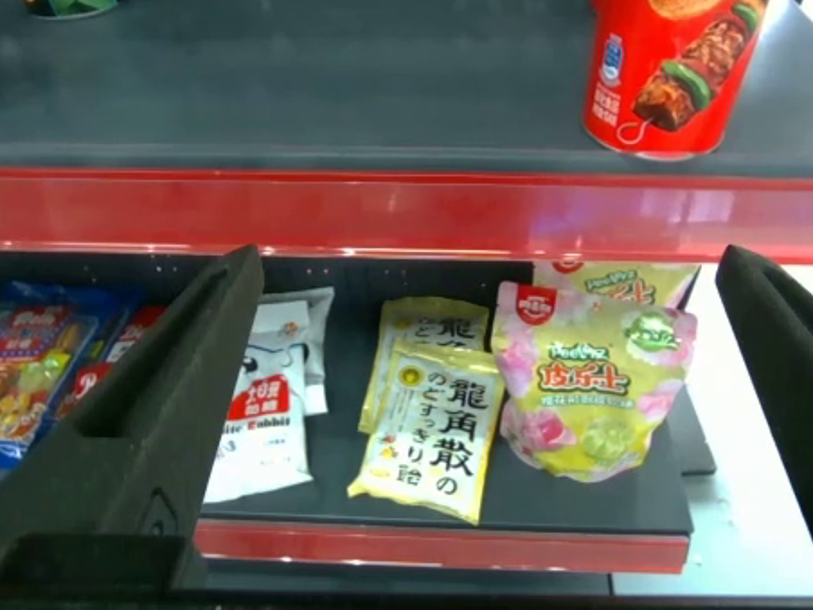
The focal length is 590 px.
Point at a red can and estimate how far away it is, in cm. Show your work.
Location: (678, 53)
Edge pixels: (595, 50), (749, 63)
Size in pixels = √((749 - 595)² + (63 - 50)²) = 155 px
Actual size ≈ 6.2 cm
Depth = focal length × actual size / size in pixels = 590 × 6.2 / 155 = 23.6 cm
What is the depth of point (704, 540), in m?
1.080
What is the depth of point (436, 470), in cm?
59.3
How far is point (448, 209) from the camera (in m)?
0.265
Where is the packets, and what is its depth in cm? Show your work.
Location: (598, 394)
Edge pixels: (499, 365), (671, 405)
Size in pixels = √((671 - 499)² + (405 - 365)²) = 177 px
Actual size ≈ 16.3 cm
Depth = focal length × actual size / size in pixels = 590 × 16.3 / 177 = 54.3 cm
